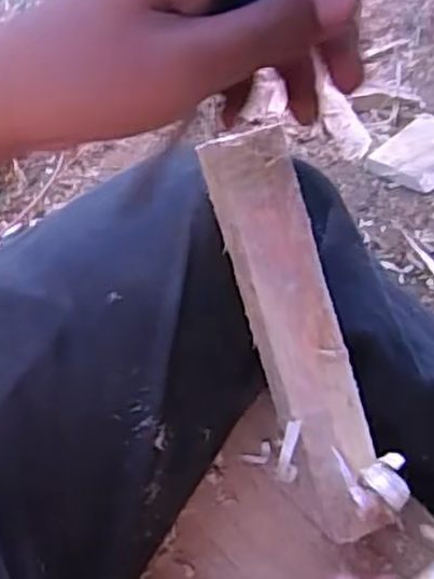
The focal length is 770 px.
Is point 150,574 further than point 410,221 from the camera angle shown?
No

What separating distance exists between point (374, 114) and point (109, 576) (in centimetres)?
95.6

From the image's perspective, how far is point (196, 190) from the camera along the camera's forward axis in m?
0.47

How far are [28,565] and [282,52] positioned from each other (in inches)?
10.77

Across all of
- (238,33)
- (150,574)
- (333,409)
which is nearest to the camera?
(238,33)

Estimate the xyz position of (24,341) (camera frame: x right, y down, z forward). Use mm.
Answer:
(-107, 29, 421)

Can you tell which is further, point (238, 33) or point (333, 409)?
point (333, 409)

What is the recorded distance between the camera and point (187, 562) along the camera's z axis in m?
0.48

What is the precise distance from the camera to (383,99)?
4.048ft

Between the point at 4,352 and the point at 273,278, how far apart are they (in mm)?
153

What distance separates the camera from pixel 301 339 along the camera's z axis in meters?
0.43

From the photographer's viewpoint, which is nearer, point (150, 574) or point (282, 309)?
point (282, 309)

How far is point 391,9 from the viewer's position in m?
1.36

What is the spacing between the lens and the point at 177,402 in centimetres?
44.6

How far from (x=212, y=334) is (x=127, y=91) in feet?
0.71

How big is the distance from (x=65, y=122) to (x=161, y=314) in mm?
185

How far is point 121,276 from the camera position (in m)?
0.44

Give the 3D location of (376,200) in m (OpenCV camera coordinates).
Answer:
(0.206, -0.116, 1.032)

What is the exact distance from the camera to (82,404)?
0.42m

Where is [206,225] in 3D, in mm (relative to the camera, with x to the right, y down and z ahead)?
(-7, -37, 453)

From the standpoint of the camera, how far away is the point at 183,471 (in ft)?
1.54

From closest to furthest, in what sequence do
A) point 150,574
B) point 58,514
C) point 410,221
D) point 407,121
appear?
point 58,514 → point 150,574 → point 410,221 → point 407,121

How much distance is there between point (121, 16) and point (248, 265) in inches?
7.62
